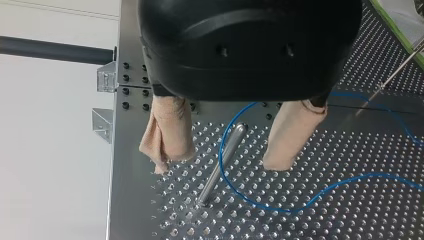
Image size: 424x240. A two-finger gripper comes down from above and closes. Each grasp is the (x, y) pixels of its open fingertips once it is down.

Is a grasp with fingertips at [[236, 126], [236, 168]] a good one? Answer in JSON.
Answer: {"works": true}

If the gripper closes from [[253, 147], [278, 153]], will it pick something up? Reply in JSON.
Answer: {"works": false, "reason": "misses"}

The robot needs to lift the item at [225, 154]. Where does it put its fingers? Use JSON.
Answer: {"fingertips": [[212, 126], [251, 166]]}

